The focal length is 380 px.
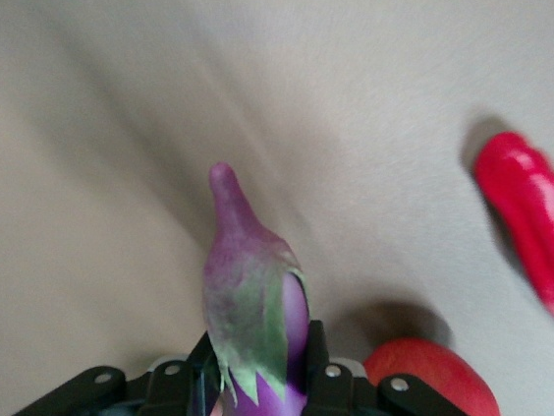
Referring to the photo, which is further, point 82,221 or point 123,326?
point 123,326

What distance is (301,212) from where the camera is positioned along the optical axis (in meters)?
0.198

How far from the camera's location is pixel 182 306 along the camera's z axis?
23.1 centimetres

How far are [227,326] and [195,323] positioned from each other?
13.1cm

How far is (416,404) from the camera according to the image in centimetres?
9.9

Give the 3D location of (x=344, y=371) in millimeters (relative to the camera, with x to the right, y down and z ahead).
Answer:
(21, 50, 116)

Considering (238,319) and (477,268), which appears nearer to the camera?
(238,319)

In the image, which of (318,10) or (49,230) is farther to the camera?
(49,230)

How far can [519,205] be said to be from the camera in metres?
0.161

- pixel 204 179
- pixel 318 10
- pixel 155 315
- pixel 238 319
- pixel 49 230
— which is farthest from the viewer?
pixel 155 315

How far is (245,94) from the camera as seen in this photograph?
6.86 inches

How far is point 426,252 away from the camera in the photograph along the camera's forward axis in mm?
201

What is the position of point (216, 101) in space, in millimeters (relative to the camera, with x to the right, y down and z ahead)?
(-28, -49, 177)

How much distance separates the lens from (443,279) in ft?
0.682

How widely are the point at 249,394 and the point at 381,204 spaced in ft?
0.371

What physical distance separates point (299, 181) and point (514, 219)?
0.100 meters

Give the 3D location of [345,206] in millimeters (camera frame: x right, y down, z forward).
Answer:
(35, -1, 194)

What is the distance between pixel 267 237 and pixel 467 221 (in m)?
0.120

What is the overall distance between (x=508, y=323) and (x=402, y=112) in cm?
14.3

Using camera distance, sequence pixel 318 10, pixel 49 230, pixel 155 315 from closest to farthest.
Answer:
pixel 318 10
pixel 49 230
pixel 155 315

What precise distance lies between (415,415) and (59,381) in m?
0.266

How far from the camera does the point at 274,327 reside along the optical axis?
0.380ft

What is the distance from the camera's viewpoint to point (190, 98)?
17.7 centimetres
